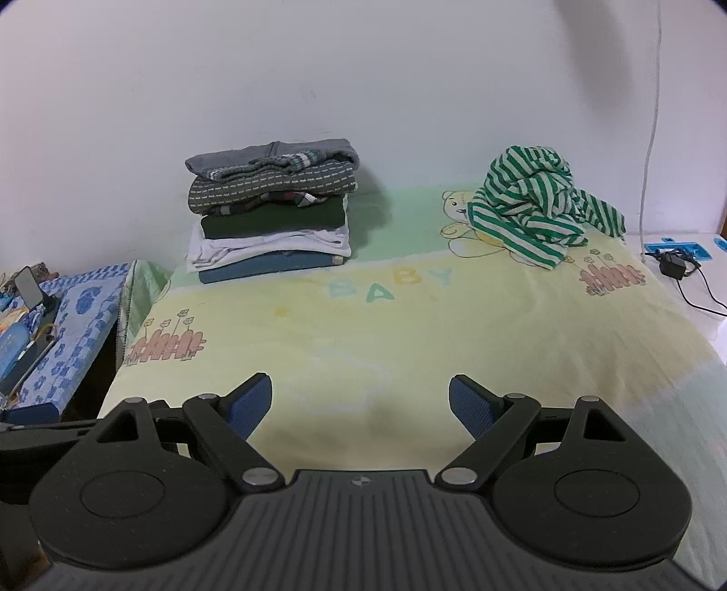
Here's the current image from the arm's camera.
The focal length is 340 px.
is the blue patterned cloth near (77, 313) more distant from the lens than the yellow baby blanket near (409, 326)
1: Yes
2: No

1

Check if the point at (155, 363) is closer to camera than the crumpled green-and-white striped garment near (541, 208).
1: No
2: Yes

2

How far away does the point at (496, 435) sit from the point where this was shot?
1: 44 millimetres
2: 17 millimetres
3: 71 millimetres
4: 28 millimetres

3

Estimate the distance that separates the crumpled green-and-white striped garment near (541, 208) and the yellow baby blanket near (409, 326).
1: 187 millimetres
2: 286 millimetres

2

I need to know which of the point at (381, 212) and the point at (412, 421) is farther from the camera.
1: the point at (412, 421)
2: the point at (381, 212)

2

